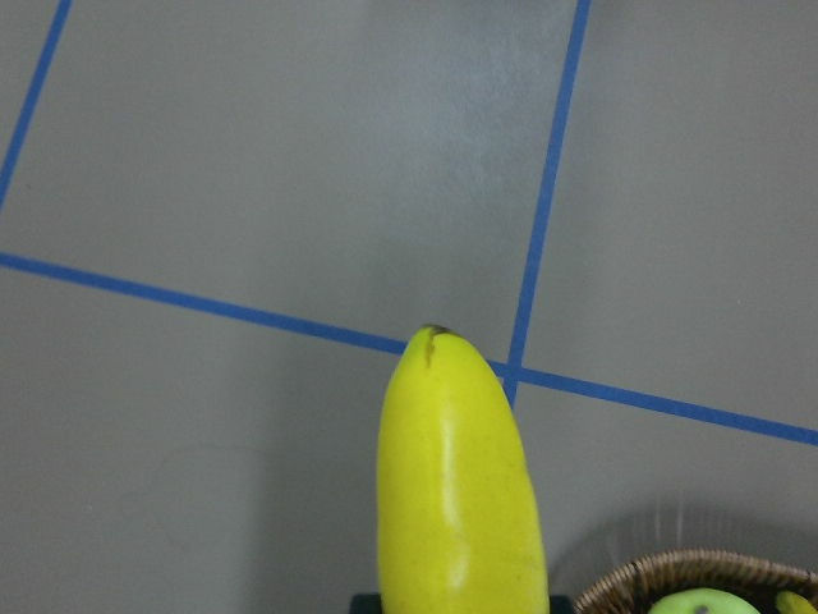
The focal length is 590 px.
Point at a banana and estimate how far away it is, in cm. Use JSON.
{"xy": [462, 550], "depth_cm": 13.4}
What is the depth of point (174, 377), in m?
0.42
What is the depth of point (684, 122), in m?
0.44
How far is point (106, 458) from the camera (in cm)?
41.4
